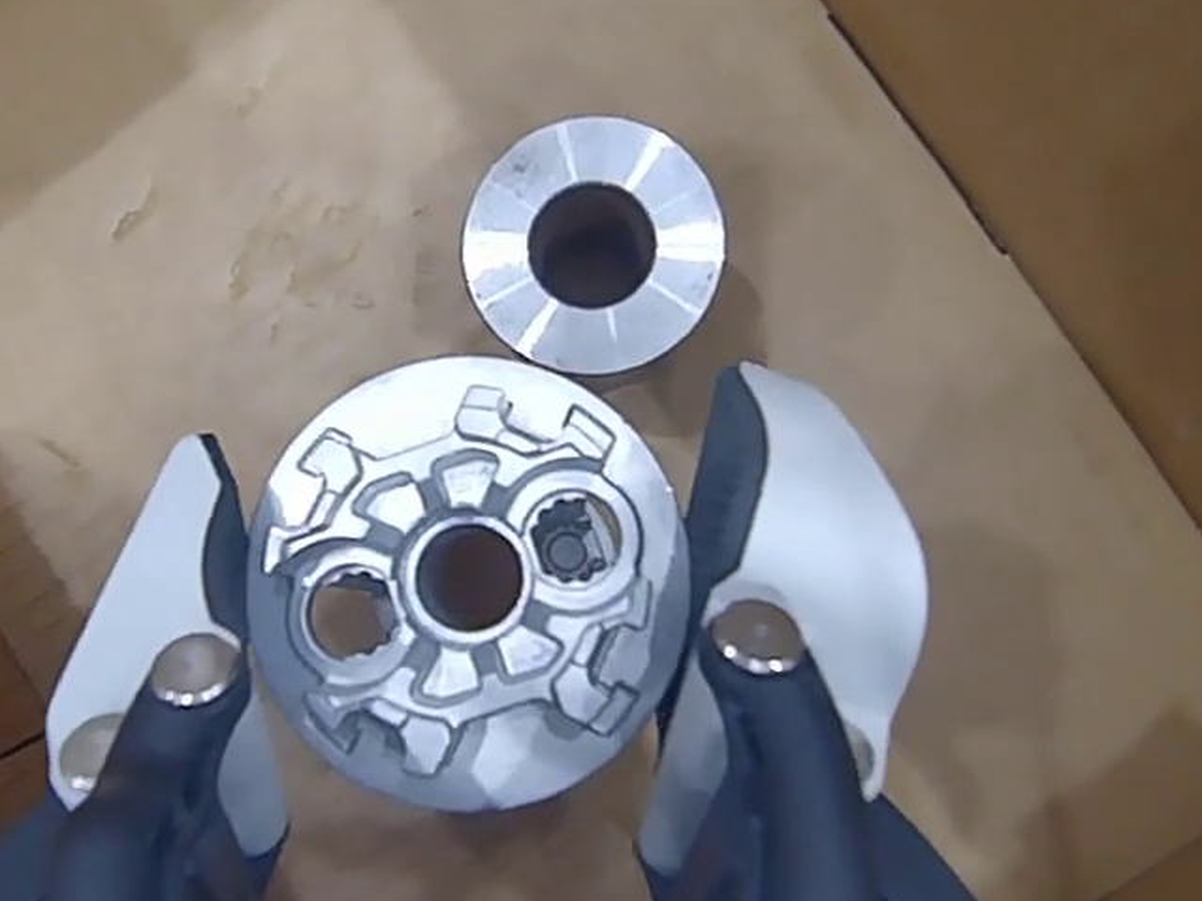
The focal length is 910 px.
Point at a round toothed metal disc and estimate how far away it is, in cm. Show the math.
Position in the image: (465, 584)
Endpoints: (469, 358), (469, 809)
Span in pixels = 809 − 358 = 451 px
True span ≈ 5.4 cm
Depth = focal length × true span / span in pixels = 910 × 5.4 / 451 = 10.9 cm
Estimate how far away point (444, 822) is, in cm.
18.4
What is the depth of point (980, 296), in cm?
17.1
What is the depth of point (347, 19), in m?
0.184
